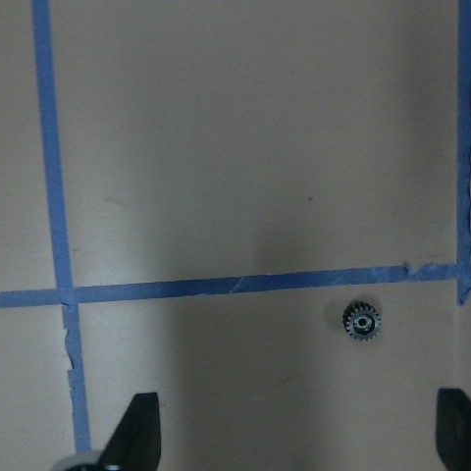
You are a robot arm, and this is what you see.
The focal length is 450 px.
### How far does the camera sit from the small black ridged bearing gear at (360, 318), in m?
0.259 m.

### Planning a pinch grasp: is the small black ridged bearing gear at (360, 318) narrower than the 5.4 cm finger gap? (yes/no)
Yes.

